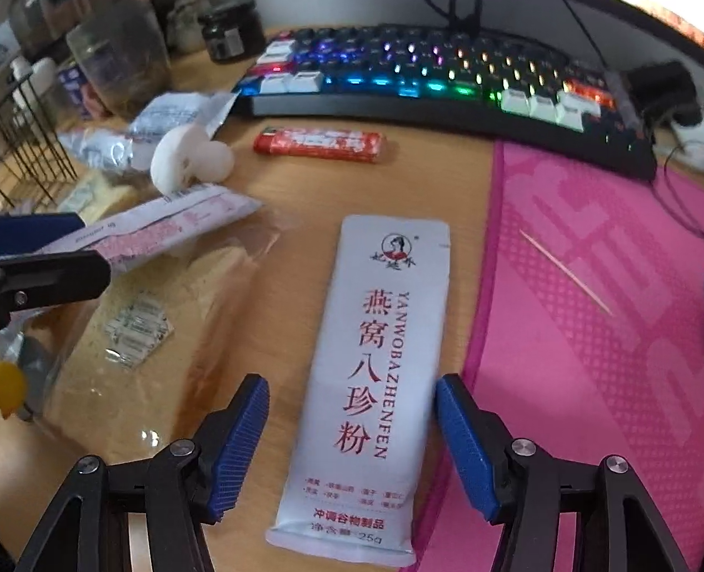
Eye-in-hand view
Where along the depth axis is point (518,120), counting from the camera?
17.1 centimeters.

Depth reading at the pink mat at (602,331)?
12.4 centimeters.

